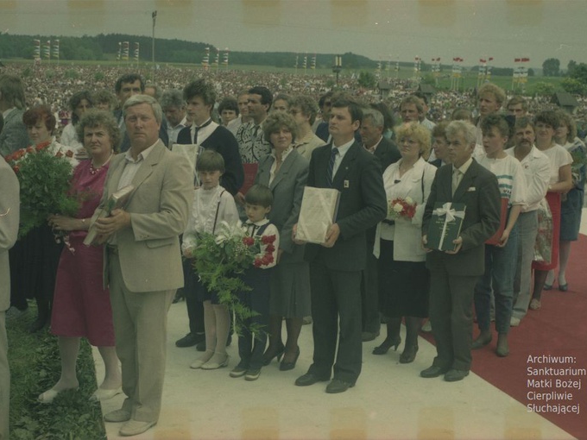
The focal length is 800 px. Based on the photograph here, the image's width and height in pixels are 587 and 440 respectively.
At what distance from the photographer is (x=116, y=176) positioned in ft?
16.3

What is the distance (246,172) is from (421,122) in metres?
2.34

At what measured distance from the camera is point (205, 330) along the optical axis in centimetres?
631

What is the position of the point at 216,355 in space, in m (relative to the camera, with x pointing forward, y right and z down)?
(6.19, -0.60, 1.05)

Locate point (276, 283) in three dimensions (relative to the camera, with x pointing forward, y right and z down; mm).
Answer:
(6136, -129, 487)

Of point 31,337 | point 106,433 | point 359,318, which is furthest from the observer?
point 31,337

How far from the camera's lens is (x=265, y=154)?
7.18 metres

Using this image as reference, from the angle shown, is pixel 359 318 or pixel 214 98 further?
pixel 214 98

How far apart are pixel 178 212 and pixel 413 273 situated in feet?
8.07

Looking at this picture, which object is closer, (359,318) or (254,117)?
(359,318)

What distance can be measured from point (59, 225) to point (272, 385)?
1898 millimetres

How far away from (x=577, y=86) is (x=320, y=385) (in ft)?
54.3

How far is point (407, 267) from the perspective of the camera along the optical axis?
6476mm

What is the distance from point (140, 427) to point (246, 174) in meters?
2.86

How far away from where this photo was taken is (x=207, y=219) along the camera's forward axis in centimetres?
614

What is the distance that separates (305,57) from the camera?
9806mm

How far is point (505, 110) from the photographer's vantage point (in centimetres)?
972

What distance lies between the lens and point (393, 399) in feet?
18.3

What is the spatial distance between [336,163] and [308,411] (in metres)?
1.74

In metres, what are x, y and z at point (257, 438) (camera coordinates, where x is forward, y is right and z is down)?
(4.85, -0.22, 1.33)

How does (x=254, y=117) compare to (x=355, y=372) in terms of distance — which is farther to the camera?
(x=254, y=117)

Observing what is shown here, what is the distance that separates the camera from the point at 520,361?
21.2ft

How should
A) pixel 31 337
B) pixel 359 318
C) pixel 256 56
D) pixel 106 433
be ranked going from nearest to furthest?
pixel 106 433 → pixel 359 318 → pixel 31 337 → pixel 256 56
